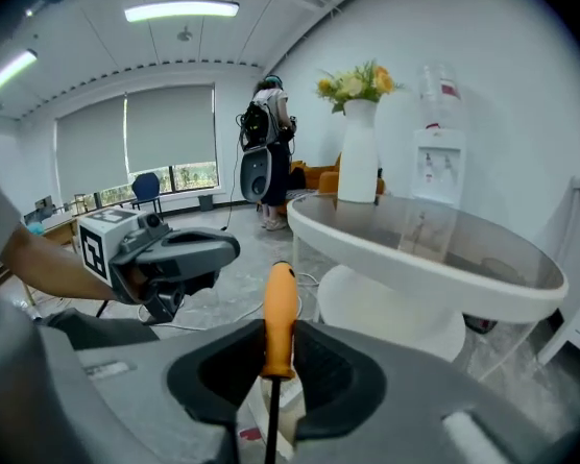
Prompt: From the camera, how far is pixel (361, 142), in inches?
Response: About 12.5 in.

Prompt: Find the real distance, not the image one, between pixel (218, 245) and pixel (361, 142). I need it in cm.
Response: approx 36.0 cm

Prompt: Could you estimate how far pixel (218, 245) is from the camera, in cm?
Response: I'd estimate 14.5 cm.

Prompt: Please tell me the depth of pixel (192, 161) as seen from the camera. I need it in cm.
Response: Depth: 267.3 cm.

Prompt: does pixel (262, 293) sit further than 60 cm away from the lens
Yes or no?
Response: Yes

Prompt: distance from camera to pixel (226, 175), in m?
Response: Roughly 2.988 m from the viewpoint.

